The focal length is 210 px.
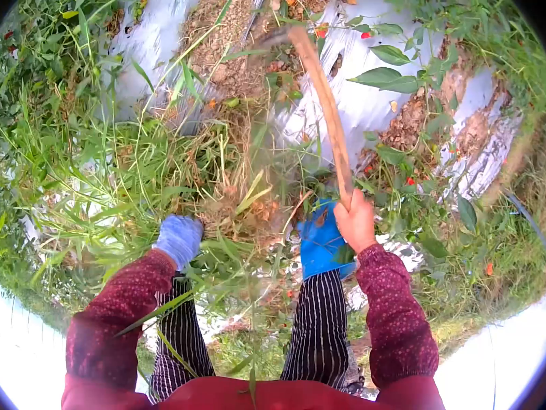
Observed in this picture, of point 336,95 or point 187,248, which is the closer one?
point 187,248

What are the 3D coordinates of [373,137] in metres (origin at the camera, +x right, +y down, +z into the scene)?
(0.240, -0.160, 0.440)

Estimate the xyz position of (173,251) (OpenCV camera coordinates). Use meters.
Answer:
(-0.184, 0.087, 0.354)

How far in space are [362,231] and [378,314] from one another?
152 millimetres

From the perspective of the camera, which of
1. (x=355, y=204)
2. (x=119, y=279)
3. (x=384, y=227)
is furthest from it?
(x=384, y=227)

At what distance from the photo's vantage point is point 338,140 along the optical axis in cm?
34.4

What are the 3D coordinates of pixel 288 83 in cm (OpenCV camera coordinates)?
(4.1, -29.5, 45.0)

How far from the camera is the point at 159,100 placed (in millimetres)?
391

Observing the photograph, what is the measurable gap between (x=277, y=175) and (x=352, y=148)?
0.663 ft

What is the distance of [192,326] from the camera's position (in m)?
0.405

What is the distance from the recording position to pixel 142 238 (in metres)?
0.371

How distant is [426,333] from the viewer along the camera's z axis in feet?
0.651

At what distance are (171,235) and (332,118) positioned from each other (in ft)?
1.198

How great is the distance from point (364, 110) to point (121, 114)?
58.4 cm

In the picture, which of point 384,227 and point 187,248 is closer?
point 187,248

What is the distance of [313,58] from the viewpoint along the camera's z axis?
286mm

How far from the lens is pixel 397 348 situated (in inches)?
8.31

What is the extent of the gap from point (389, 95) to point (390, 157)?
229 mm

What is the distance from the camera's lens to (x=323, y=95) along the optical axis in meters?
0.312

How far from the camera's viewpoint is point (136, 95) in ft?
1.213

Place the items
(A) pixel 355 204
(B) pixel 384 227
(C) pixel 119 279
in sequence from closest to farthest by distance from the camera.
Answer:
(C) pixel 119 279 < (A) pixel 355 204 < (B) pixel 384 227

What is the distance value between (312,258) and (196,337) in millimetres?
340
